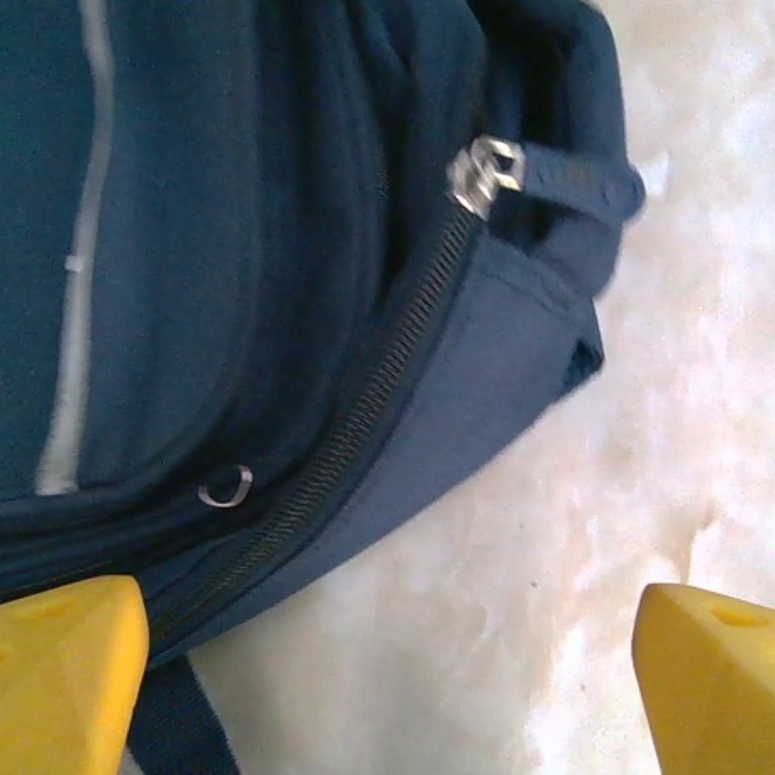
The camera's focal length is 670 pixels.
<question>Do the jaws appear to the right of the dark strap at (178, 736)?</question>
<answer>Yep</answer>
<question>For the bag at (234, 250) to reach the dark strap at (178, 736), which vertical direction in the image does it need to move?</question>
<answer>down</answer>
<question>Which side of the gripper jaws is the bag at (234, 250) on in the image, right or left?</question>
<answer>left</answer>
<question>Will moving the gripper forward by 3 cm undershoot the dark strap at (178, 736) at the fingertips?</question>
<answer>Yep</answer>
